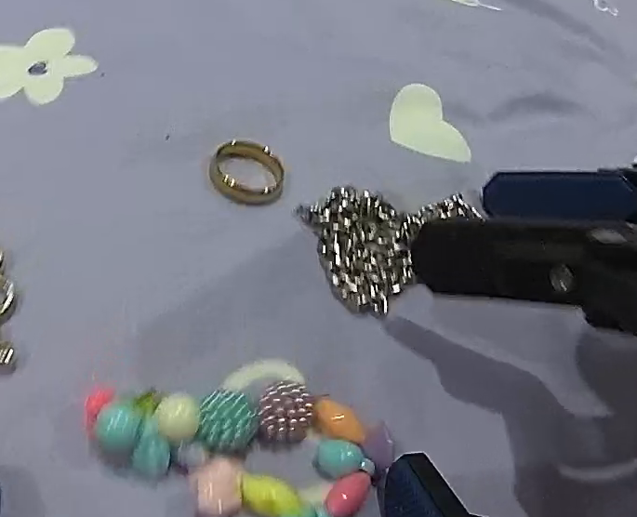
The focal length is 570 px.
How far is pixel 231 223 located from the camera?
0.525 ft

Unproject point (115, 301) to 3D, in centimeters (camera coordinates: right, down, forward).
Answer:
(-4.9, 1.0, 13.4)

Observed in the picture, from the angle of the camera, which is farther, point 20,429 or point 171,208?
point 171,208

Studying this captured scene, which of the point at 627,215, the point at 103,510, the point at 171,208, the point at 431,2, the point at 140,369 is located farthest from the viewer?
the point at 431,2

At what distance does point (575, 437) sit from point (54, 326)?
139 millimetres

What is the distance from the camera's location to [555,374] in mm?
155

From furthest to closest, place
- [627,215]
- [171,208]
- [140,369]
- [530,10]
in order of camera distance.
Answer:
[530,10], [627,215], [171,208], [140,369]

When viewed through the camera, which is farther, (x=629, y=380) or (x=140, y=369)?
(x=629, y=380)

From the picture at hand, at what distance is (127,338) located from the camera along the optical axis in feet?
0.422

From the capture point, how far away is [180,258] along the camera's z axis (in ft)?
0.483

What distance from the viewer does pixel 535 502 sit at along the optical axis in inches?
4.94

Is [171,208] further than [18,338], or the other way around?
[171,208]

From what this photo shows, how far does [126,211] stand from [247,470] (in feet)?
0.257

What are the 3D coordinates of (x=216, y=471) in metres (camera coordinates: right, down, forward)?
(-0.020, 0.044, 0.111)

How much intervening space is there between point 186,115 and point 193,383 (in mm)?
93

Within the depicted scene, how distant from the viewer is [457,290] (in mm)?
132

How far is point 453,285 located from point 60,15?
0.174 metres

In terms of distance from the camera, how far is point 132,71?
0.185 metres

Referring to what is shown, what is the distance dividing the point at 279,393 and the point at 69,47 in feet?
0.478

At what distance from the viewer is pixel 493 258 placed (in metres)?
0.124

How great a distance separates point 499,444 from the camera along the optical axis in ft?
0.444

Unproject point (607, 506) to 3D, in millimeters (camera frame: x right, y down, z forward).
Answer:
(80, 61, 128)

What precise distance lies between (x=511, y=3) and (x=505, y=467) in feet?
0.967
